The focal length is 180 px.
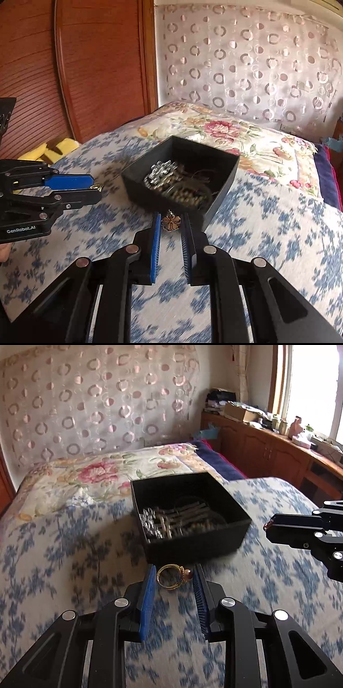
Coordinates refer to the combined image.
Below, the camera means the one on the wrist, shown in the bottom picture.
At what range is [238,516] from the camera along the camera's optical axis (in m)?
0.217

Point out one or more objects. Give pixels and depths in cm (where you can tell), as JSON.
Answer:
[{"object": "gold ring", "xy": [172, 576]}, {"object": "cluttered wooden counter", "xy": [275, 444], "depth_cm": 119.3}, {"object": "blue floral cover", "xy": [60, 559], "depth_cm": 20.6}, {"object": "black box", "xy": [189, 514], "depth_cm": 25.5}, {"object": "floral pillow", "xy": [95, 479], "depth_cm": 95.2}]

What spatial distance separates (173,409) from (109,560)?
2076 mm

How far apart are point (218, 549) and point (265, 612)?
0.098 m

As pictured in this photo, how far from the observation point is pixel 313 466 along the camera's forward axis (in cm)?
93.5

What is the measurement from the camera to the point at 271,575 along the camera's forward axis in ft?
0.645

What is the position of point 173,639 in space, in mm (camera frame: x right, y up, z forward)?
(1, -120, 141)

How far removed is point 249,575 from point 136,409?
201.8cm

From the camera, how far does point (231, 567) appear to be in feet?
0.684

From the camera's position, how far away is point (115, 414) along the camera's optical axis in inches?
64.24

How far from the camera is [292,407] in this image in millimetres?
1326

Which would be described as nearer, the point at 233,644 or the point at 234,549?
the point at 233,644

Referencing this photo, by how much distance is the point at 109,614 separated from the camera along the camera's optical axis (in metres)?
0.067

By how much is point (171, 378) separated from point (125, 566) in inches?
83.20

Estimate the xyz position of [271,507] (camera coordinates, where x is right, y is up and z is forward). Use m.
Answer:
(0.202, 0.021, 0.313)

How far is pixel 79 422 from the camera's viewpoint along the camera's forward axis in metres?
1.509

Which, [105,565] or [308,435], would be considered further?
[308,435]

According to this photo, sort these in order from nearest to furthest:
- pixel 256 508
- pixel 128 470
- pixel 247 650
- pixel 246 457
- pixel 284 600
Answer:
pixel 247 650
pixel 284 600
pixel 256 508
pixel 128 470
pixel 246 457
